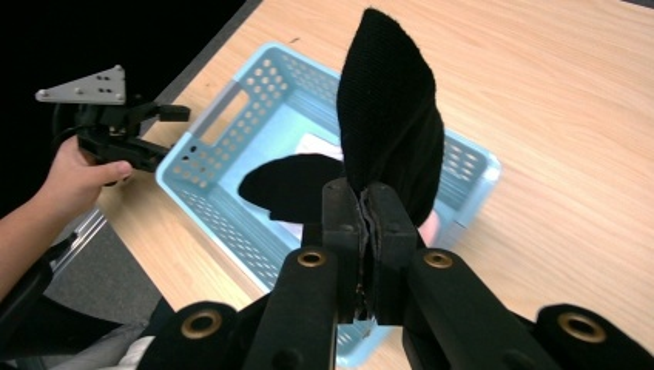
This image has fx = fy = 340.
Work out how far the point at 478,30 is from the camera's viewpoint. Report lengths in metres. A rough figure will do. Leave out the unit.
0.41
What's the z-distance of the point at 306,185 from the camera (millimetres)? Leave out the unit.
368
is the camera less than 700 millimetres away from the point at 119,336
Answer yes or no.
Yes.
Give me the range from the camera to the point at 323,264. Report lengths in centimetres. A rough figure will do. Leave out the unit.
7
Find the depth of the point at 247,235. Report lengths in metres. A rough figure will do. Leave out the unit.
0.40
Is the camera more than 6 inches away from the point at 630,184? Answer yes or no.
Yes.
